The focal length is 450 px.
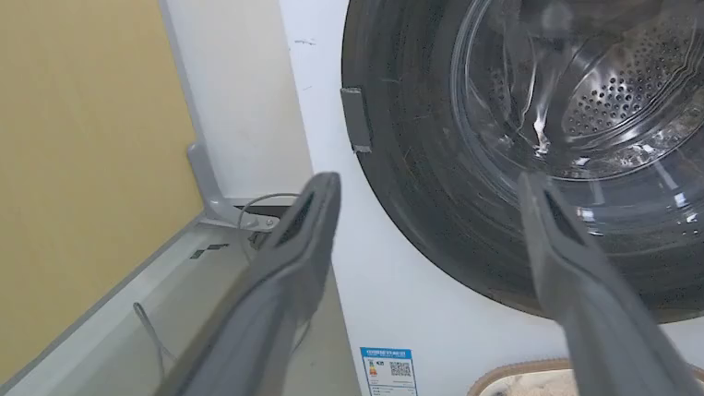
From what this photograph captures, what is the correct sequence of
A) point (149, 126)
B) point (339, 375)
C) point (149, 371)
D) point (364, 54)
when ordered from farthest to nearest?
1. point (149, 126)
2. point (149, 371)
3. point (339, 375)
4. point (364, 54)

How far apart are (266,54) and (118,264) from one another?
525 mm

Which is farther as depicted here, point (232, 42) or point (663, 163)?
point (232, 42)

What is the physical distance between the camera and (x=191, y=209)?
3.910 feet

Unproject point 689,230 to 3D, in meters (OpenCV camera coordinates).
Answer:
(0.324, 0.034, 0.389)

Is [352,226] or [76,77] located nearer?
[352,226]

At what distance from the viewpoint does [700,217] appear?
1.258 feet

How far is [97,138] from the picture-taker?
928 millimetres

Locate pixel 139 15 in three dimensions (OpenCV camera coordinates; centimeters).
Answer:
(-43.1, -37.6, 98.5)

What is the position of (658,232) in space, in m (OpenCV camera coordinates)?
(0.300, 0.037, 0.405)

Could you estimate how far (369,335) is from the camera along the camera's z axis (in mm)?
607

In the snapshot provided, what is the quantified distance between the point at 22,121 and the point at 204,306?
46.7 cm

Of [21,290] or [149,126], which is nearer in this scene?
[21,290]

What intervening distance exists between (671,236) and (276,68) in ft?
2.893

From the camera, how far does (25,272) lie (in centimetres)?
82.8

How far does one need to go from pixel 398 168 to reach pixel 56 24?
711mm

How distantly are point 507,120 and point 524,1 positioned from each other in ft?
0.402

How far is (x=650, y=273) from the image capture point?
41.1 centimetres

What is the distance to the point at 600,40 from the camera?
1.258 ft

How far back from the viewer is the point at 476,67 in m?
0.417

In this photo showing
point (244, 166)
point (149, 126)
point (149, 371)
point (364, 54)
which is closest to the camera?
point (364, 54)

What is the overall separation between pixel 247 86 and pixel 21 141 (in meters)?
0.447

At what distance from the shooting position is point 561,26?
385 millimetres
